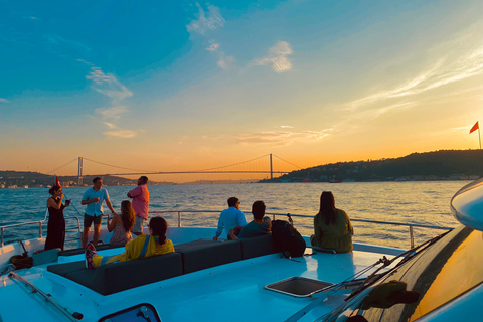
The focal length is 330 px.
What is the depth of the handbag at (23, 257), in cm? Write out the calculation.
Endpoints: (19, 241), (33, 261)
Physical size: about 31.5 cm
Apparent size = sqrt((33 - 19)^2 + (261 - 241)^2) = 24 px
Depth = focal length * physical size / apparent size = 330 * 31.5 / 24 = 433.1 cm
